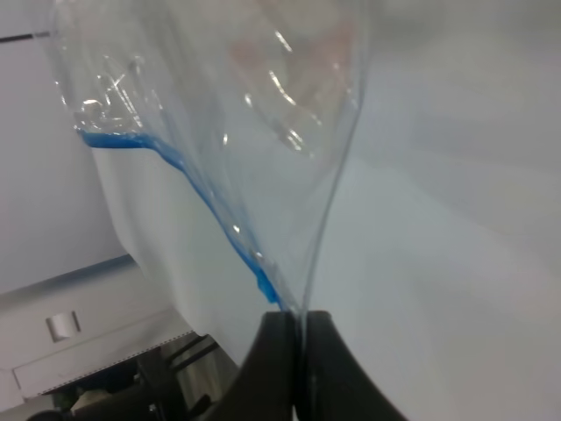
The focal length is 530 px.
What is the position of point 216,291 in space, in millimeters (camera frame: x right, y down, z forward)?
(-57, 69, 461)

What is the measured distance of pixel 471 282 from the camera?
19.0 cm

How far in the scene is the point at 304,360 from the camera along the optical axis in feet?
0.322

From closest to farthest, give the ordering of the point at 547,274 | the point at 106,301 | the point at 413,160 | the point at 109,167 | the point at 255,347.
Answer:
1. the point at 255,347
2. the point at 547,274
3. the point at 413,160
4. the point at 109,167
5. the point at 106,301

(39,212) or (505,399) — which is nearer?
(505,399)

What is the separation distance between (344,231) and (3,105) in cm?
67.0

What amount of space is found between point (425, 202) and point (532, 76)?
0.064m

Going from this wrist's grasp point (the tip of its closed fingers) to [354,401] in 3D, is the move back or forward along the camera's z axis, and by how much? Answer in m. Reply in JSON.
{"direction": "back", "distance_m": 0.038}

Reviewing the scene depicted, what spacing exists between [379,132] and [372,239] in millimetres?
51

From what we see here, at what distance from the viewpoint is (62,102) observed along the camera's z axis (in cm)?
78.3

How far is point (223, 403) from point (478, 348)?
0.471 feet

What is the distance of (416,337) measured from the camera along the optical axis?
0.229m

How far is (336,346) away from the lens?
0.099 meters

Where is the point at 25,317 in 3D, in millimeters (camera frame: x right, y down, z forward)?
(-646, 266, 1358)

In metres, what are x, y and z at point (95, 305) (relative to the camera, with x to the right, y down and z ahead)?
(-0.495, 0.251, 1.427)

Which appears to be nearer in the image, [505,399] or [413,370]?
[505,399]

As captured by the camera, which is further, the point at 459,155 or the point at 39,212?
the point at 39,212

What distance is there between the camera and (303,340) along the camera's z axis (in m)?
0.102

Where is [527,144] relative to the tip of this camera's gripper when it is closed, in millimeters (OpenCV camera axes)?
(67, -49, 32)

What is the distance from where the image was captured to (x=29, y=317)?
136.1 cm

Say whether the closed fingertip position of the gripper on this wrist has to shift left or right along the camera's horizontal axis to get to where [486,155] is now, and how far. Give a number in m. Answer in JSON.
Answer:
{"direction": "right", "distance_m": 0.060}

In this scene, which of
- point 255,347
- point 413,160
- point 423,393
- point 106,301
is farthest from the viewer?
point 106,301

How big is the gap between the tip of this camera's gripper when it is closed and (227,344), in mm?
378

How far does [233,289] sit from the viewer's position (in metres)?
0.422

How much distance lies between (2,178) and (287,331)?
0.802 metres

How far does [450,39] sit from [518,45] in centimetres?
2.4

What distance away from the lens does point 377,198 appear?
8.71 inches
